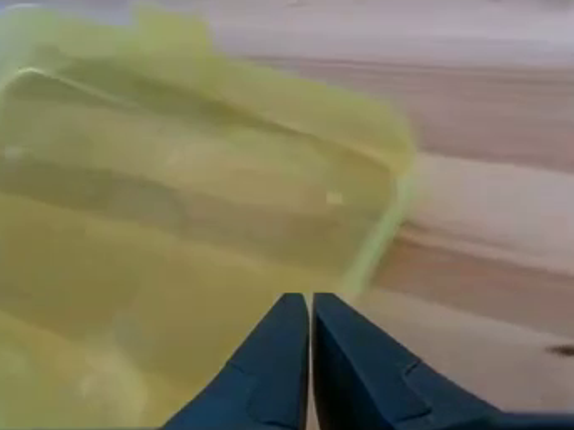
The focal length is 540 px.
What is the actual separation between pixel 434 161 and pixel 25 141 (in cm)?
16.7

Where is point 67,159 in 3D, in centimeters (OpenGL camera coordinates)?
(-8.8, 2.2, -21.2)

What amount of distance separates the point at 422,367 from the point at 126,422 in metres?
0.115

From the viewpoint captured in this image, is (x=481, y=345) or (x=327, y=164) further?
(x=327, y=164)

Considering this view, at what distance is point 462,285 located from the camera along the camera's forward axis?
0.482 feet

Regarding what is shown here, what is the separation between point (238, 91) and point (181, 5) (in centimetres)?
6.0

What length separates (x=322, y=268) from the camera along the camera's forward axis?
161 millimetres

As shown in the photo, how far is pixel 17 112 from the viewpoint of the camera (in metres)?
0.235

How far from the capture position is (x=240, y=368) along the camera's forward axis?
0.071 m

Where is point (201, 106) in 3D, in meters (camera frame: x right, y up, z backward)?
(-0.032, 0.041, -0.202)

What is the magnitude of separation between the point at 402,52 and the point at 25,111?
0.162 metres

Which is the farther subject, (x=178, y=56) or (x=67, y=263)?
(x=178, y=56)

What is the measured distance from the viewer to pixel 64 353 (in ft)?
0.572

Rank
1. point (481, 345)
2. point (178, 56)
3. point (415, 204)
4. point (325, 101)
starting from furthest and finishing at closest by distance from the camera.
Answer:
point (178, 56), point (325, 101), point (415, 204), point (481, 345)

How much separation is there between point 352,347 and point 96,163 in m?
0.158

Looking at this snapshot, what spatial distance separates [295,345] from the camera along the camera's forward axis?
80mm

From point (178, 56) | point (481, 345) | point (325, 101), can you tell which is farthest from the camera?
point (178, 56)

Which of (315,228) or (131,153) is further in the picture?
(131,153)

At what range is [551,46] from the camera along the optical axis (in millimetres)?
169

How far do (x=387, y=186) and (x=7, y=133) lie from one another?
168 mm

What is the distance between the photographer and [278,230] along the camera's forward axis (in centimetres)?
17.1

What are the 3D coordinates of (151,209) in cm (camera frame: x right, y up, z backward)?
(-4.8, 0.2, -18.9)

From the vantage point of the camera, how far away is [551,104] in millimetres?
161
